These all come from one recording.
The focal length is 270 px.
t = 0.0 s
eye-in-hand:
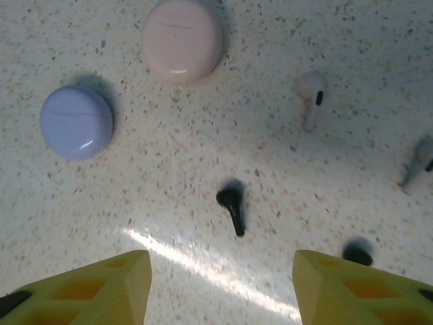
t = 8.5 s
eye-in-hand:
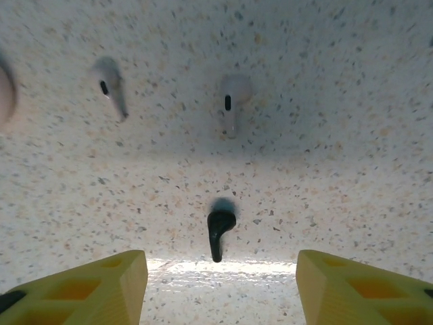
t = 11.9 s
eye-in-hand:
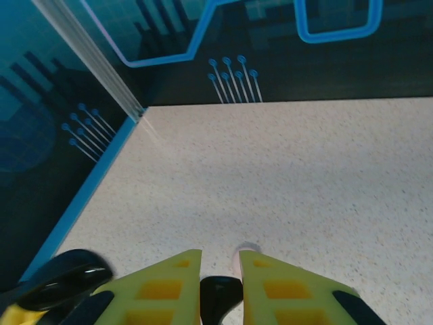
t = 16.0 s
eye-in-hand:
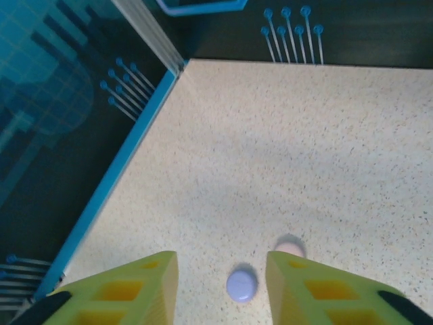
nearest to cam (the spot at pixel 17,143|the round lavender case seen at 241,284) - The round lavender case seen at 241,284.
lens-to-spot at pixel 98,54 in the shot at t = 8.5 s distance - 6.0 inches.
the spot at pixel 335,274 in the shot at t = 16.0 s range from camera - 2.8 inches.
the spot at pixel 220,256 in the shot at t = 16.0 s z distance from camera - 18.5 inches.
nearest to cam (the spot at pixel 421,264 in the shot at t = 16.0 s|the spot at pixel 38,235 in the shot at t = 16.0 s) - The spot at pixel 421,264 in the shot at t = 16.0 s.
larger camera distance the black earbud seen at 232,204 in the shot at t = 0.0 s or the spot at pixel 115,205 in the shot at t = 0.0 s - The spot at pixel 115,205 in the shot at t = 0.0 s.
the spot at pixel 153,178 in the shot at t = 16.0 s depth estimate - 24.4 inches.
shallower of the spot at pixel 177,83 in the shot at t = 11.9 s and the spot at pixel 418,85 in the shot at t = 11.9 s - The spot at pixel 418,85 in the shot at t = 11.9 s.
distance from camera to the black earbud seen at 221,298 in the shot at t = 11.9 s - 3.5 inches.
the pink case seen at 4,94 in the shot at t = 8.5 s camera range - 5.9 inches.
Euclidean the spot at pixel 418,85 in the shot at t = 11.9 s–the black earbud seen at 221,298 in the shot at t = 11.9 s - 23.3 inches.
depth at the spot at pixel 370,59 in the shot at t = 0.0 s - 5.9 inches.
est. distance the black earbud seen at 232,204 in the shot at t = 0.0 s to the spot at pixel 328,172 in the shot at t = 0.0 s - 2.4 inches.
